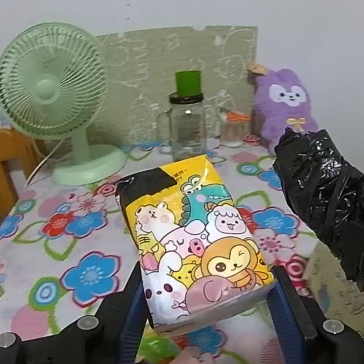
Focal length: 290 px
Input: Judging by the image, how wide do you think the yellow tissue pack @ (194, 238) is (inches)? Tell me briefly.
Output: The estimated width of the yellow tissue pack @ (194, 238) is 1.8 inches.
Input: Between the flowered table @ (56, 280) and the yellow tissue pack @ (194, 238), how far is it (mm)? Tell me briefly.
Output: Between the yellow tissue pack @ (194, 238) and the flowered table @ (56, 280), the distance is 306 millimeters.
